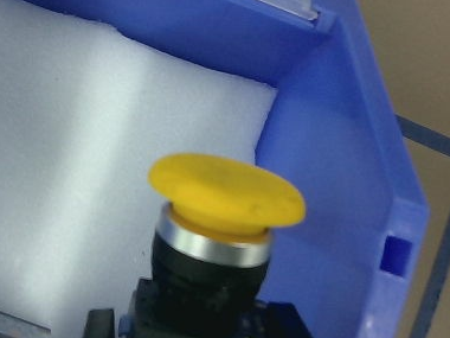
The yellow-capped button at (226, 198), length end to end?
1) 2.2 centimeters 2) 3.9 centimeters 3) 7.1 centimeters
Answer: 2
Report the depth value at the yellow-capped button at (226, 198).
1) 3.2 centimeters 2) 6.5 centimeters 3) 13.2 centimeters
Answer: 3
